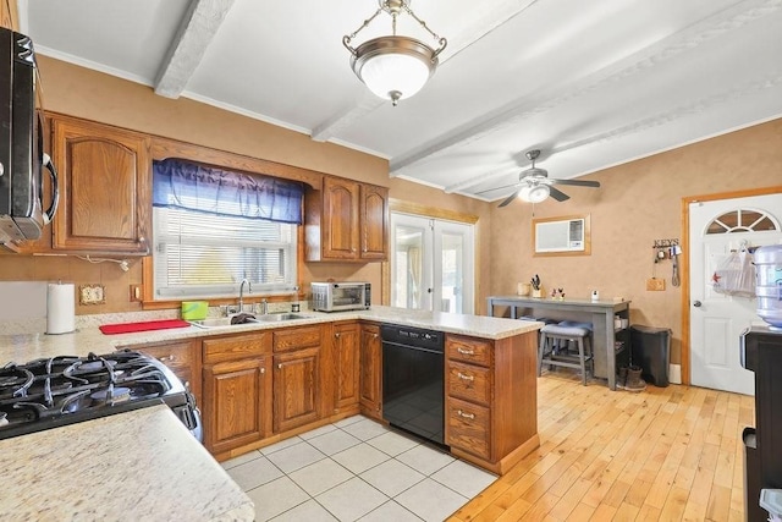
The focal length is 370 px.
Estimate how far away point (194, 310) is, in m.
2.777
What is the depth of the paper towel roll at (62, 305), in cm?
217.2
